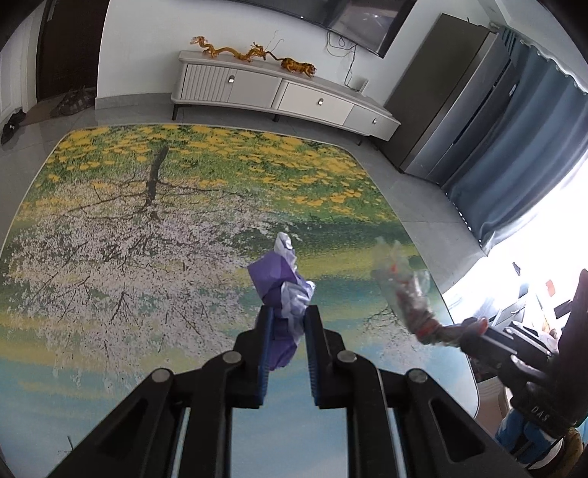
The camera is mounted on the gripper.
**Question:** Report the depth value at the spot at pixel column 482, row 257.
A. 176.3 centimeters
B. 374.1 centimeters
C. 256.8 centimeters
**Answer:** A. 176.3 centimeters

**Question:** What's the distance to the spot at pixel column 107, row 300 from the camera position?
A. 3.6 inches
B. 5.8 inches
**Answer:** B. 5.8 inches

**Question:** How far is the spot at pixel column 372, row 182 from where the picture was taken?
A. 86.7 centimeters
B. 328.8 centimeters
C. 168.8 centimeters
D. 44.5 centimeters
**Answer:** D. 44.5 centimeters

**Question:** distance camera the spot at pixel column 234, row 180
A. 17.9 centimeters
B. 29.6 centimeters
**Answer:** B. 29.6 centimeters

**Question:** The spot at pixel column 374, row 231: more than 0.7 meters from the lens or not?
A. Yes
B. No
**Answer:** B. No

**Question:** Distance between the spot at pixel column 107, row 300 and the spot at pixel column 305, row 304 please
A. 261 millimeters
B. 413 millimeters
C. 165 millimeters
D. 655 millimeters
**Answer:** C. 165 millimeters

